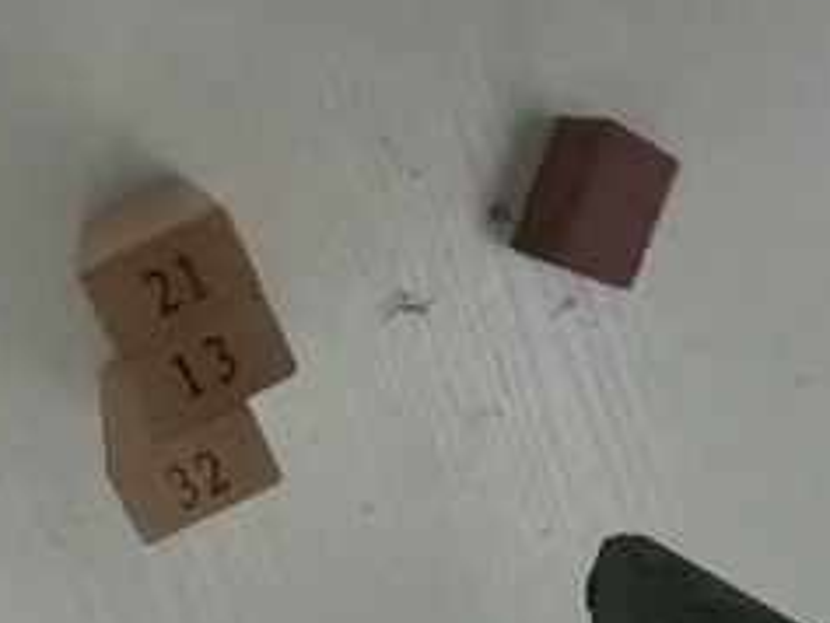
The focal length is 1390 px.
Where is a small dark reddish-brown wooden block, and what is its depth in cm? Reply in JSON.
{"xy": [604, 180], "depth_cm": 26.7}
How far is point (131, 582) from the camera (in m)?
0.296
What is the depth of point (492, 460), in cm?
30.0
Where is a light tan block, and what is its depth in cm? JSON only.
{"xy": [229, 355], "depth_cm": 21.1}
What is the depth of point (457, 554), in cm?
30.3
